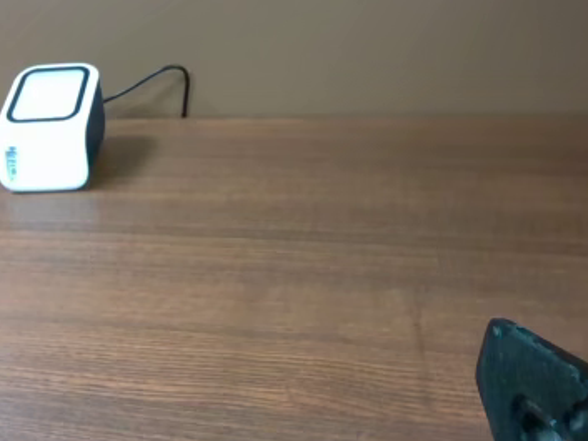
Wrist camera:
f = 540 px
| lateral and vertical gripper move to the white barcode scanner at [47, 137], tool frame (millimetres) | left: 156 / down: 124 |
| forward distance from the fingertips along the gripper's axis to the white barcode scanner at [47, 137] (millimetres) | 370 |
